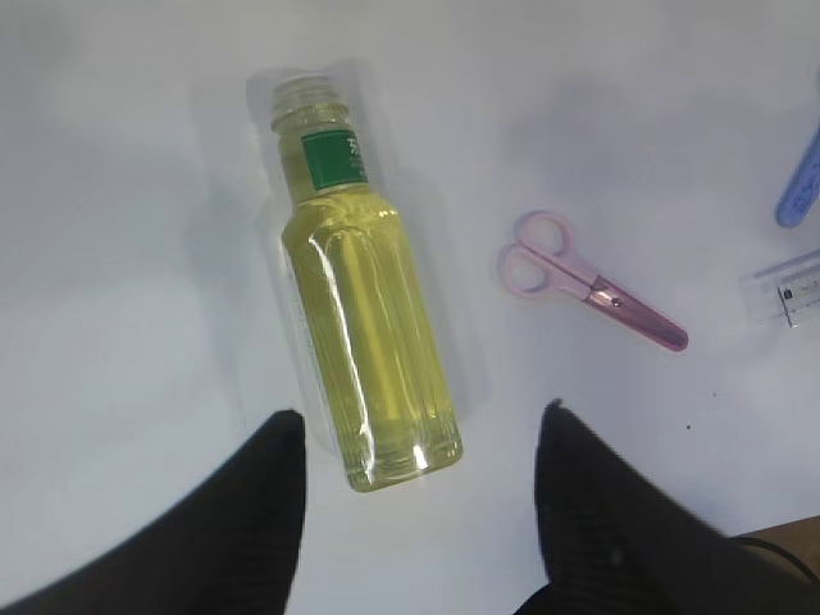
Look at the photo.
(1) If the image were rotated 180 degrees, which side would the pink scissors be on, left or right?
Solution: left
(2) Which direction, right or left, should a viewer glance to move from the pink scissors over to the bottle @ [346, 244] in this picture?
Solution: left
